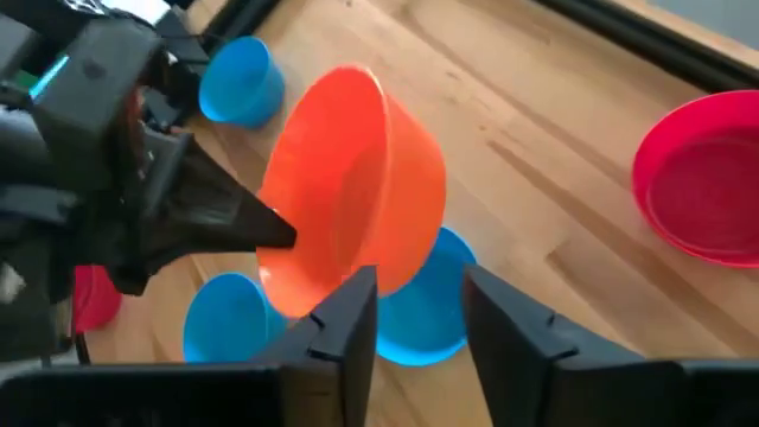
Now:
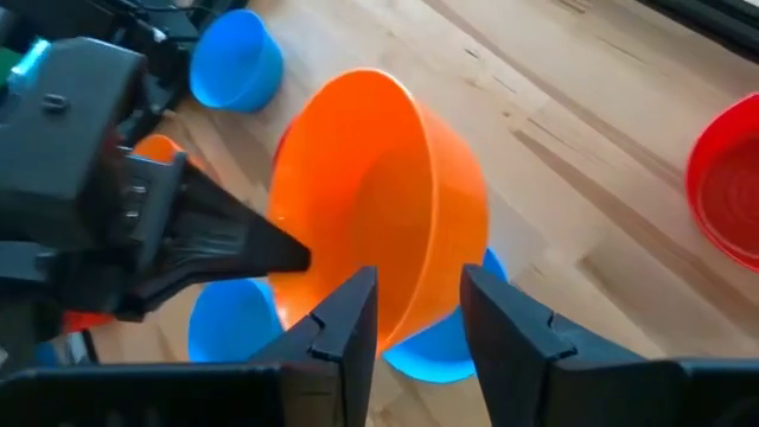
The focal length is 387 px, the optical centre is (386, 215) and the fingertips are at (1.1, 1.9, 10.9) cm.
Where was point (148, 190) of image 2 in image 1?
[156, 158]
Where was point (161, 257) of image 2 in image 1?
[163, 217]
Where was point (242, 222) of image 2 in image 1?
[235, 197]
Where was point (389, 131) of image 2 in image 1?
[372, 126]
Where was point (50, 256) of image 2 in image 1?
[70, 207]
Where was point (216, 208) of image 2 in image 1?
[213, 182]
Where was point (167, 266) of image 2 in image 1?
[168, 225]
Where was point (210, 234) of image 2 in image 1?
[206, 204]
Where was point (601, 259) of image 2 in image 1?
[566, 253]
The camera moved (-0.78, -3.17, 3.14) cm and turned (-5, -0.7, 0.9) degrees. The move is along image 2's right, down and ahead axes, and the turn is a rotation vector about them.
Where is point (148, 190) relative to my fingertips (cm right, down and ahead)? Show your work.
Match in image 1: (156, 158)
Lens distortion: small
Corrected for the turn = (156, 158) rotated by (5, 0.7, -0.9) degrees = (158, 127)
Disparity in y = 127 − 190 = -63 px
Pixels from centre = 127 − 215 = -88 px
Depth = (focal length × move down − pixels from centre × move ahead) / disparity = (387 × (-3.17) − (-88) × 3.14) / (-63) = (-1226.79 − (-276.32)) / (-63) = -950.47 / (-63) = 15.1 cm
Right of the camera = (x − centre x) × depth / focal length = (148 − 386) × 15.1 / 387 = -9.3 cm
Down from the camera = (y − centre y) × depth / focal length = (190 − 215) × 15.1 / 387 = -1.0 cm
From the fingertips = (right, down, depth) − fingertips = (-9.3, -1.0, 15.1) − (1.1, 1.9, 10.9) = (-10.4, -2.9, 4.2) cm
Between the fingers? no
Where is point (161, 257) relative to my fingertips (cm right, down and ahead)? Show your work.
Match in image 1: (163, 217)
Lens distortion: small
Corrected for the turn = (163, 217) rotated by (5, 0.7, -0.9) degrees = (168, 187)
Disparity in y = 187 − 257 = -70 px
Pixels from centre = 187 − 215 = -28 px
Depth = (focal length × move down − pixels from centre × move ahead) / disparity = (387 × (-3.17) − (-28) × 3.14) / (-70) = (-1226.79 − (-87.92)) / (-70) = -1138.87 / (-70) = 16.3 cm
Right of the camera = (x − centre x) × depth / focal length = (161 − 386) × 16.3 / 387 = -9.5 cm
Down from the camera = (y − centre y) × depth / focal length = (257 − 215) × 16.3 / 387 = 1.8 cm
From the fingertips = (right, down, depth) − fingertips = (-9.5, 1.8, 16.3) − (1.1, 1.9, 10.9) = (-10.6, -0.1, 5.4) cm
Between the fingers? no
